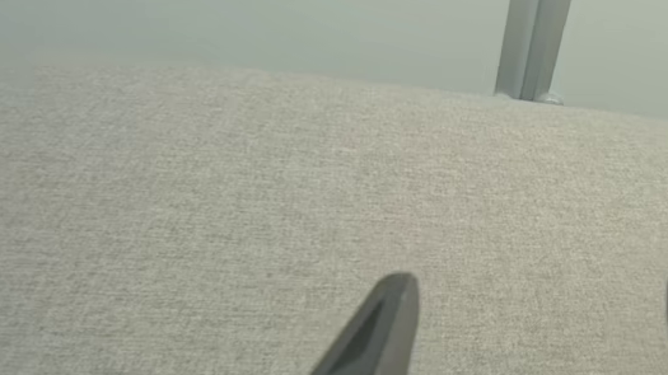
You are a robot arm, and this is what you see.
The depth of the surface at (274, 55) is 29.0in.
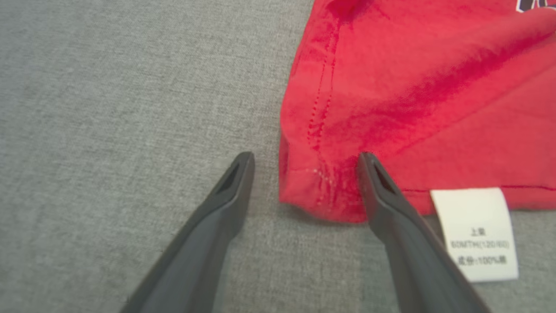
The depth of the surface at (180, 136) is 4.3in.
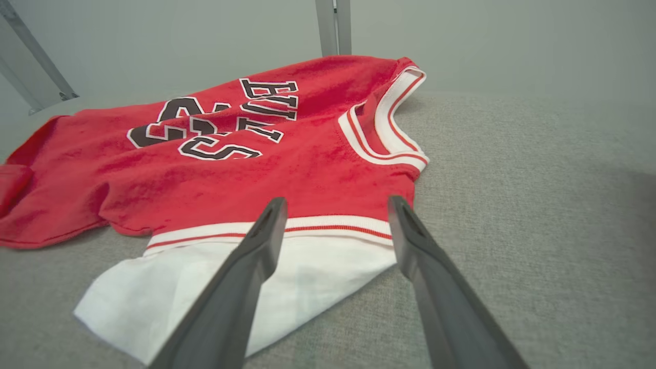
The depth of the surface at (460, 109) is 10.7in.
